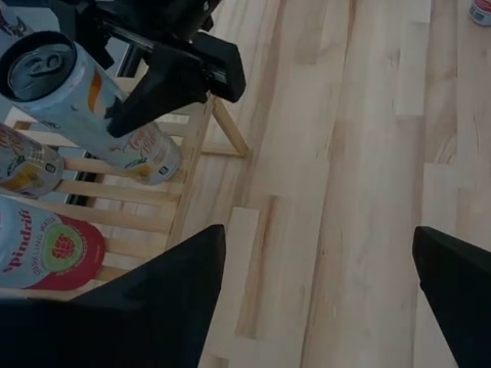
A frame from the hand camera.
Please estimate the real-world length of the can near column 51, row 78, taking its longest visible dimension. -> 16.1 cm
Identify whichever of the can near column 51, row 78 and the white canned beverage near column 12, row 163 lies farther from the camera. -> The white canned beverage
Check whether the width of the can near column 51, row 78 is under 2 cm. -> No
